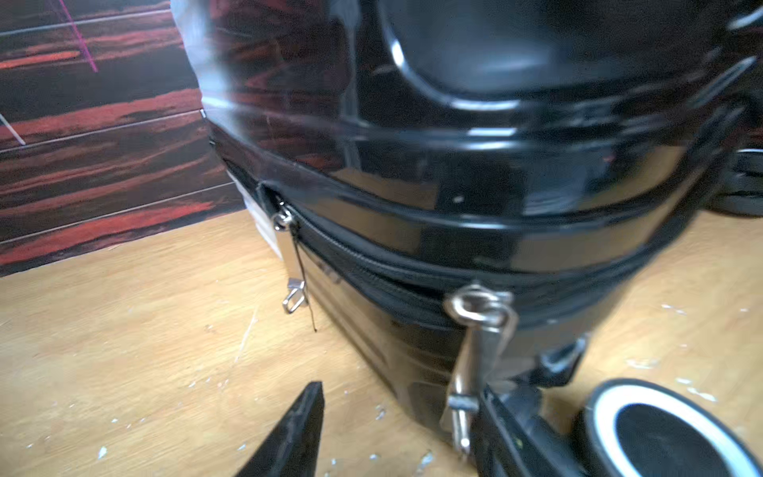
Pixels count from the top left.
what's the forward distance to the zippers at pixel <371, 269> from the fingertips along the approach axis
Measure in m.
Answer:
0.014 m
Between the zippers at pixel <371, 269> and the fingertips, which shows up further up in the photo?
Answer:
the zippers at pixel <371, 269>
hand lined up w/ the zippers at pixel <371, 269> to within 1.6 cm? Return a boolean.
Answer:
false
